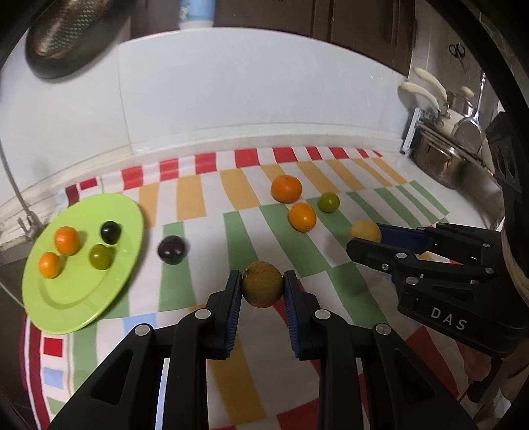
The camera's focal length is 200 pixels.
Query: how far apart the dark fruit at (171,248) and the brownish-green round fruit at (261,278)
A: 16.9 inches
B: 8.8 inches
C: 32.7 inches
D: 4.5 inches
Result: D: 4.5 inches
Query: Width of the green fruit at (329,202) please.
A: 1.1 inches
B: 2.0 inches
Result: A: 1.1 inches
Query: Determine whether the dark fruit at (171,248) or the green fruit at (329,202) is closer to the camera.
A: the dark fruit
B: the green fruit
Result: A: the dark fruit
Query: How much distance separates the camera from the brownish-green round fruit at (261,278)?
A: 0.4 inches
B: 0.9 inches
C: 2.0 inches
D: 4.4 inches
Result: D: 4.4 inches
